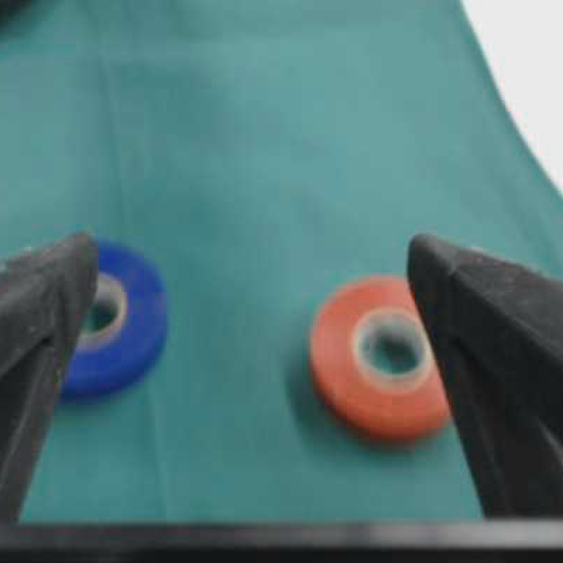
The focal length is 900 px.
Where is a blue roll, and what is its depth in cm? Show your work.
Location: (113, 354)
Edges: (107, 394), (139, 257)
Size in pixels = √((139 − 107)² + (394 − 257)²) = 141 px
Real size ≈ 6.9 cm
Depth = focal length × real size ÷ size in pixels = 900 × 6.9 ÷ 141 = 44.0 cm
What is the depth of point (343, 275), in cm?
45.8
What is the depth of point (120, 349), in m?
0.408
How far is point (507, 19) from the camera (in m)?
0.614
